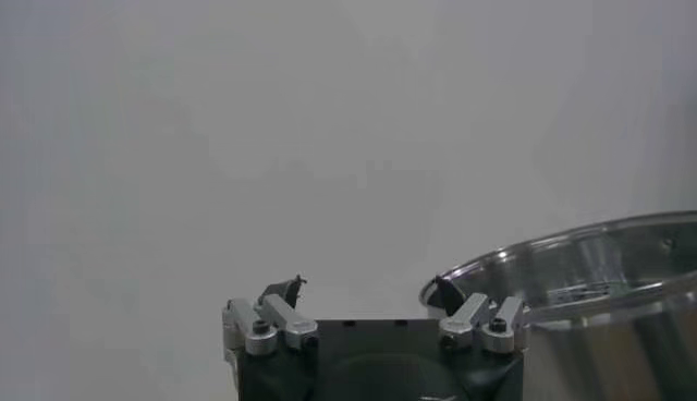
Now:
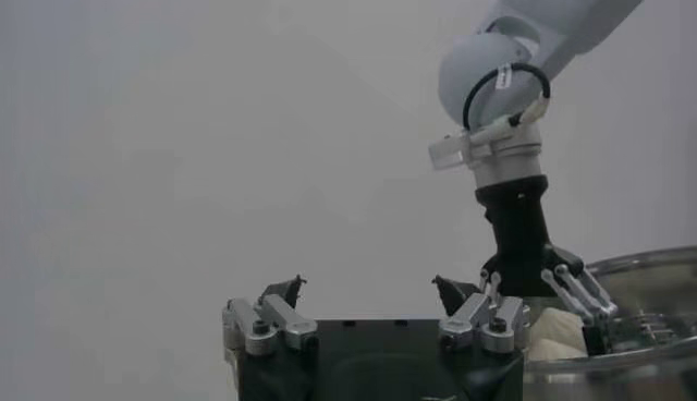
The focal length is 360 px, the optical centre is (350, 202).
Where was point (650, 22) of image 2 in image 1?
out of view
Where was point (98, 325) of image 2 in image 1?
[68, 281]
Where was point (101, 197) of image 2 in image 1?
[71, 151]
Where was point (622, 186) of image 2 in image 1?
[601, 162]
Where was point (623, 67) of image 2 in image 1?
[612, 42]
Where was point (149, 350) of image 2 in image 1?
[122, 307]
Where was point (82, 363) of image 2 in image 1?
[51, 318]
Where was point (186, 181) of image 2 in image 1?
[162, 137]
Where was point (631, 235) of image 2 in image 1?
[605, 211]
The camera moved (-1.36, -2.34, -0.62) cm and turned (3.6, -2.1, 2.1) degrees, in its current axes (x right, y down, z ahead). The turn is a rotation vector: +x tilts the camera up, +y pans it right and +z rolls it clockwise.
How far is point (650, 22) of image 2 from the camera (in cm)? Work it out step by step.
In image 1: out of view, so can't triangulate
Depth by eye ≈ 77.7 cm
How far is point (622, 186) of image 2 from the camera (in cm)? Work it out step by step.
In image 1: (601, 162)
Lens distortion: small
With the camera's turn undone = (601, 162) rotated by (-3.6, 2.1, -2.1) degrees = (618, 174)
Shift in y = 174 - 186 = -12 px
Pixels from centre = 174 - 202 = -28 px
Depth = (focal length * move down - pixels from centre * move ahead) / shift = (360 * (-2.34) - (-28) * (-0.62)) / (-12) = (-842.4 - 17.36) / (-12) = -859.76 / (-12) = 71.6 cm
